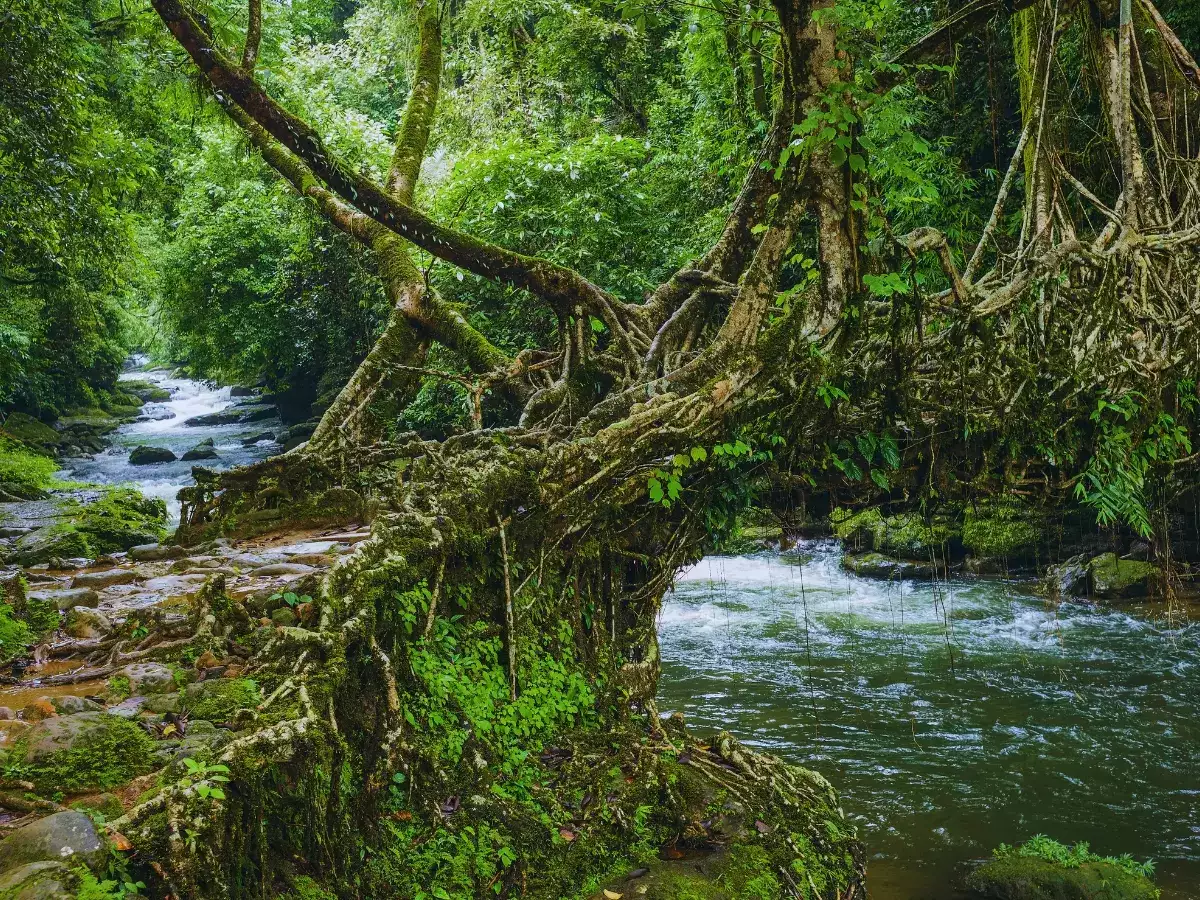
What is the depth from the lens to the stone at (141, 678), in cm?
331.1
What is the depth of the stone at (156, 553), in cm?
573.8
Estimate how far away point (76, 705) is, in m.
3.018
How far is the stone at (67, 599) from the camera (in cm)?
439.8
